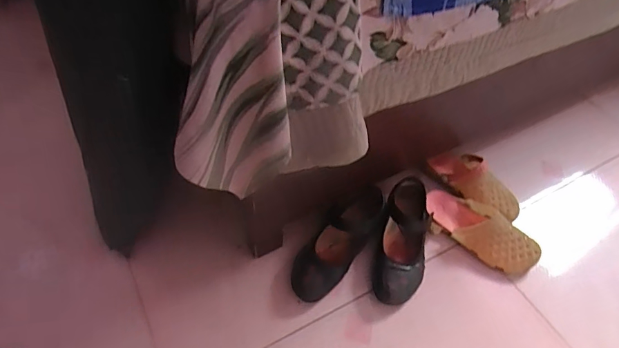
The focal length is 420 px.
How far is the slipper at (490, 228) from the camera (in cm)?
81.2
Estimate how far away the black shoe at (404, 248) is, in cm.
78.0
